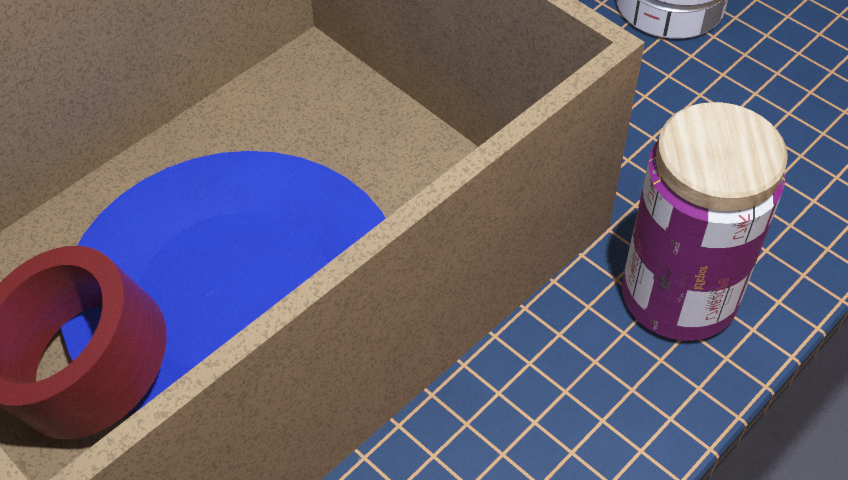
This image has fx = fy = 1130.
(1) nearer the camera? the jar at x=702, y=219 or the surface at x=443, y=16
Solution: The jar at x=702, y=219.
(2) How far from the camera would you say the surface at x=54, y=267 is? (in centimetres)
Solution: About 66.7 cm.
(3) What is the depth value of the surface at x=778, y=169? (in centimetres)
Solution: About 60.4 cm.
